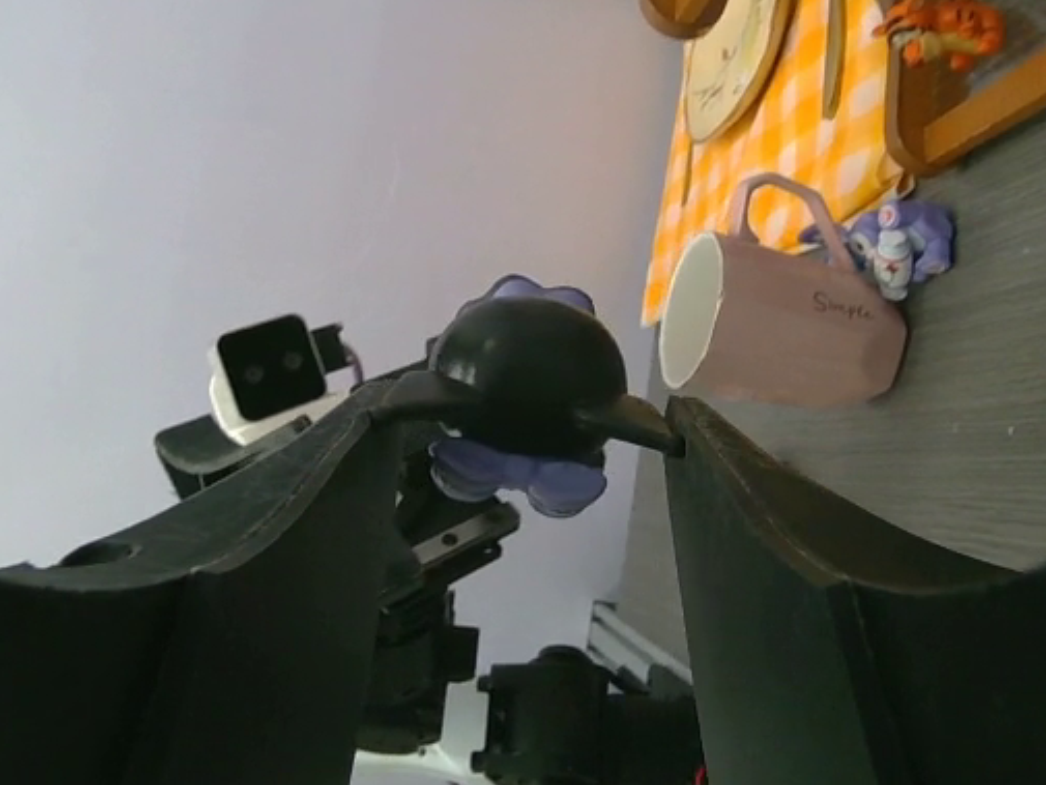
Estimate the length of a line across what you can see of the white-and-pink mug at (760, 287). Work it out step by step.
Real size: about 10.8 cm
Edge pixels: (672, 282), (883, 296)
Size in the image = sqrt((883 - 672)^2 + (296 - 282)^2) = 211 px
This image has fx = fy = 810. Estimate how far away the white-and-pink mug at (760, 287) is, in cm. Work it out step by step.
Depth = focal length * real size / size in the image = 810 * 10.8 / 211 = 41.5 cm
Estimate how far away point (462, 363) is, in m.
0.14
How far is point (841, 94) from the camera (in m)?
0.53
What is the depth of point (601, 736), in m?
0.52
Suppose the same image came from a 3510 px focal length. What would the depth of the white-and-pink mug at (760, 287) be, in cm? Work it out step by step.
Depth = focal length * real size / size in the image = 3510 * 10.8 / 211 = 179.7 cm
